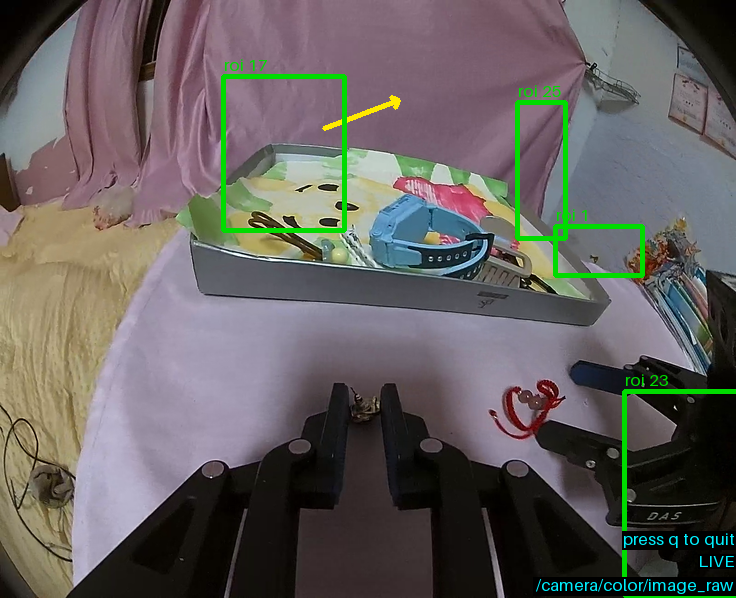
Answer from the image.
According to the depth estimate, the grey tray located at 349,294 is 161 mm from the camera.
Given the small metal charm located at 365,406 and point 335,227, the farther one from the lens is point 335,227.
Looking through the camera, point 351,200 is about 272 mm away.
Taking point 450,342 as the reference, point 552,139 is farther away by 641 mm.
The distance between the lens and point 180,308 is 141 mm.
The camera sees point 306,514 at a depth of 89 mm.
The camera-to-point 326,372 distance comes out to 136 mm.
